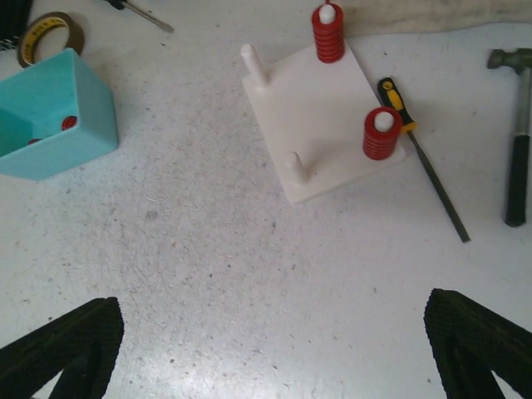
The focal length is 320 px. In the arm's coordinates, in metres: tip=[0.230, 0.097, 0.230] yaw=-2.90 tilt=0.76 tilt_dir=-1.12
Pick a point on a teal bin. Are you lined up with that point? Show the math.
Teal bin: pixel (60, 87)
Where the gripper would land if lowered vertically: (317, 295)
Offset right in the image ≈ -0.307 m
Offset up in the image ≈ 0.253 m
Image right, in the arm's axes = (cos(yaw), sin(yaw)) = (cos(-2.90), sin(-2.90)) = (-0.971, -0.239)
Image up, in the arm's axes = (-sin(yaw), cos(yaw)) = (0.239, -0.971)
Move = offset right * image right + offset up * image up = -0.307 * (-0.971, -0.239) + 0.253 * (0.239, -0.971) = (0.359, -0.172) m
Goal = tip + move = (0.230, 0.097) + (0.359, -0.172) = (0.589, -0.075) m
Distance to move = sqrt(0.359^2 + (-0.172)^2) = 0.398 m
Lined up (within 0.02 m)? 0.398 >= 0.02, so no
